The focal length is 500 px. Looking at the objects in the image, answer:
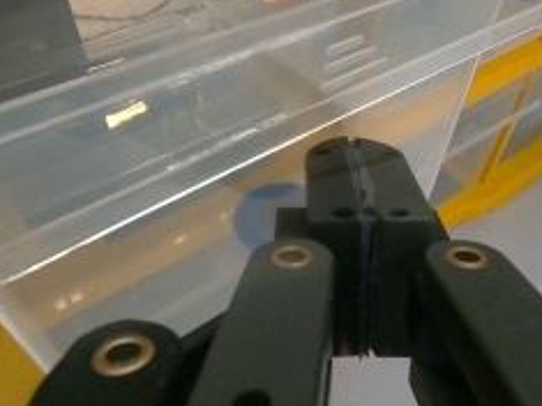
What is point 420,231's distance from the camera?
91 millimetres

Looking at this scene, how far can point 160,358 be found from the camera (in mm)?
65

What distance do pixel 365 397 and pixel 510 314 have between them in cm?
18.6

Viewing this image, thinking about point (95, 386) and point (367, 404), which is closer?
point (95, 386)

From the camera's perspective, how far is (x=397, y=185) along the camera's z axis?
0.106 m

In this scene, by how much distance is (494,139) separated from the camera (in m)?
0.264

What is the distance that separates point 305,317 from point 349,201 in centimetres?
3.6

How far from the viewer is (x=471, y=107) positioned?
21.2 cm

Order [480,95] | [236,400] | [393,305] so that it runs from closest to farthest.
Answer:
1. [236,400]
2. [393,305]
3. [480,95]

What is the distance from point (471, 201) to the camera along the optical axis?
11.30 inches

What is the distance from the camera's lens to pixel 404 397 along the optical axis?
23.3 cm

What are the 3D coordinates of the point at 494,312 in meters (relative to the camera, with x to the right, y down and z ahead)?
(0.031, 0.015, 0.066)

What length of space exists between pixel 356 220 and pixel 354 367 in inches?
6.80

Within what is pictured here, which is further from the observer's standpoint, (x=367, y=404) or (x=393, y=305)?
(x=367, y=404)

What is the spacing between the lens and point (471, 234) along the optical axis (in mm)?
301

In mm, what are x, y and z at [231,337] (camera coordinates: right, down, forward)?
(-5, 18, 65)

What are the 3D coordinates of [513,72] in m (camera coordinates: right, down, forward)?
(0.110, -0.059, 0.220)

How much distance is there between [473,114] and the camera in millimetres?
214

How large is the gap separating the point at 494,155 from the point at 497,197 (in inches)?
1.23

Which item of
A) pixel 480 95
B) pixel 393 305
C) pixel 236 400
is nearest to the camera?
pixel 236 400

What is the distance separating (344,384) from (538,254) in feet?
0.490

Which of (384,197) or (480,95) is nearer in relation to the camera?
(384,197)
